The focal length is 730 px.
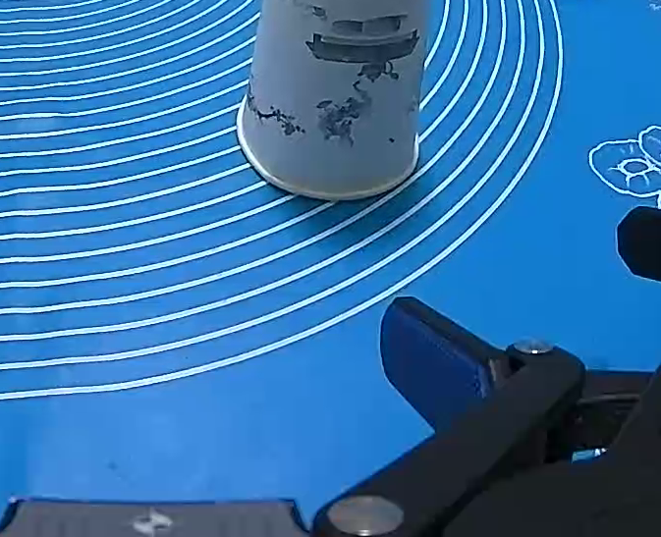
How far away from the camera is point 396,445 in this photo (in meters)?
0.196

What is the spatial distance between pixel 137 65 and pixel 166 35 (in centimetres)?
2.3

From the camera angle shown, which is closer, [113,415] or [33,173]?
[113,415]

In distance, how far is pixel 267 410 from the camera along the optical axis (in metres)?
0.197

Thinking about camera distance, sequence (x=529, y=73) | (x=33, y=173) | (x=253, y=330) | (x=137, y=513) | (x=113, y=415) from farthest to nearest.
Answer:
(x=529, y=73) → (x=33, y=173) → (x=253, y=330) → (x=113, y=415) → (x=137, y=513)

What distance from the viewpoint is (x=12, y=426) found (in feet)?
0.592

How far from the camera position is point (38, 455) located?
177mm

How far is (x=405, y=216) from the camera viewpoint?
0.816 ft

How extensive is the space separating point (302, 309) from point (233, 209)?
44 millimetres

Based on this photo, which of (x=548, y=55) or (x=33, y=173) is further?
(x=548, y=55)

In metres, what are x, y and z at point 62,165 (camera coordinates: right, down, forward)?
(-0.093, -0.035, 0.241)

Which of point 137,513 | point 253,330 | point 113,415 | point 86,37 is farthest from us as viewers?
point 86,37

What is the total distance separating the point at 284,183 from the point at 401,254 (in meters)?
0.046

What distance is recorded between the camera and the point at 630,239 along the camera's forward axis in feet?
0.617

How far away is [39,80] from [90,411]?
0.147 meters

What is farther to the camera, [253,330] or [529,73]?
[529,73]

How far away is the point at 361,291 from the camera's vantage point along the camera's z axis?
227mm

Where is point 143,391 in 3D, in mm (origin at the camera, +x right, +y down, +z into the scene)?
(-49, 34, 195)

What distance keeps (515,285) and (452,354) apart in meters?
0.121

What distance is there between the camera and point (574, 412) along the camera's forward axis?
3.89 inches

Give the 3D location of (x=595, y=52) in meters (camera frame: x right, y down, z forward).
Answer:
(0.132, -0.096, 0.330)

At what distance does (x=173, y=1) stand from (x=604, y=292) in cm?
22.2

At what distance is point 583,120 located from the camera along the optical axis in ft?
0.968
